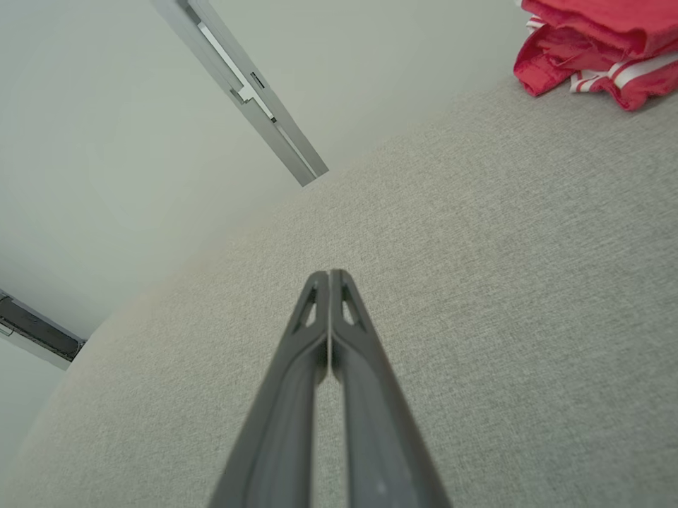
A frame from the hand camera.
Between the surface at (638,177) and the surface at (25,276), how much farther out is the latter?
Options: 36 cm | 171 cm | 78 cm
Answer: 78 cm
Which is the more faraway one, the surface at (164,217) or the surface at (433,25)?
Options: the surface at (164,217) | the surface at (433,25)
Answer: the surface at (164,217)
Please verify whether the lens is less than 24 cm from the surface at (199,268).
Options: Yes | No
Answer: No
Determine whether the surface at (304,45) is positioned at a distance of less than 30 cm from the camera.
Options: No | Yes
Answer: No
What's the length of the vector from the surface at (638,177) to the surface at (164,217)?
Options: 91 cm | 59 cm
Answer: 91 cm
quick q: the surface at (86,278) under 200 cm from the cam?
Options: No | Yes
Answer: Yes
